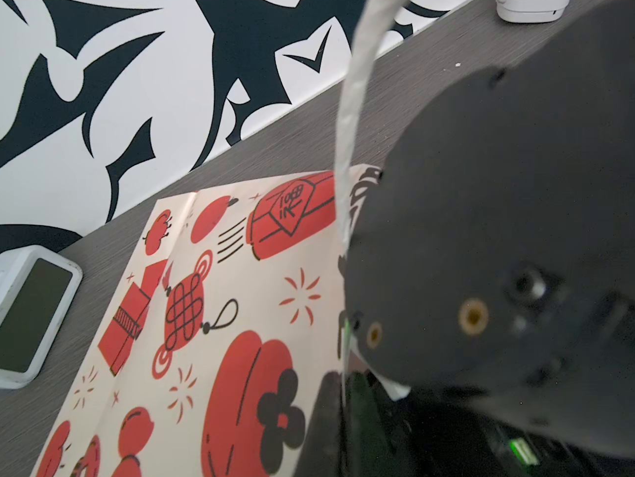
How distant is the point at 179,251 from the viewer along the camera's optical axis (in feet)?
0.770

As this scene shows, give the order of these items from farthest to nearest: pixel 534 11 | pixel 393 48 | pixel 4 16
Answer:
1. pixel 393 48
2. pixel 534 11
3. pixel 4 16

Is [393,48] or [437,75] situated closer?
[437,75]

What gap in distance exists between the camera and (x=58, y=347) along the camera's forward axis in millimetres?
421

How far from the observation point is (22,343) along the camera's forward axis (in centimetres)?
39.6

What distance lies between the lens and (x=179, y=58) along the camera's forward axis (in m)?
0.428

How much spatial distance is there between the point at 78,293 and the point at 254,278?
0.399m

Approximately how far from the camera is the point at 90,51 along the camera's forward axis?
0.388 meters

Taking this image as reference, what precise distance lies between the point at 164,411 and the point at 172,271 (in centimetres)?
8.3

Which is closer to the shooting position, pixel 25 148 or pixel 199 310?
pixel 199 310

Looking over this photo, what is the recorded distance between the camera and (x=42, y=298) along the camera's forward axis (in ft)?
1.363

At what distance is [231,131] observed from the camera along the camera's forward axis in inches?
20.57

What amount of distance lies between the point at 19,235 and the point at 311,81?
476mm

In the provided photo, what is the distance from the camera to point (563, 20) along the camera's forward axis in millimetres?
408

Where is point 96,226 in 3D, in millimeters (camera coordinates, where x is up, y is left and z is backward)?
(21, 344, -544)

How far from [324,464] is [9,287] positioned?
18.12 inches

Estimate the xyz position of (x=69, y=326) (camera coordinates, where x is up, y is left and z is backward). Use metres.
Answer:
(-0.096, 0.298, -0.433)

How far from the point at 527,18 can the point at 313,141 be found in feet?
1.113

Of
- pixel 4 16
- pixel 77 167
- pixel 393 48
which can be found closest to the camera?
pixel 4 16

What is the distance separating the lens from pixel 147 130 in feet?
1.554

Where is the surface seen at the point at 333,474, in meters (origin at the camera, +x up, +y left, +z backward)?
(-0.041, -0.003, -0.066)

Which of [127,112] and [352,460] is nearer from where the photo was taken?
[352,460]

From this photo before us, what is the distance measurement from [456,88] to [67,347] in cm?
49.7
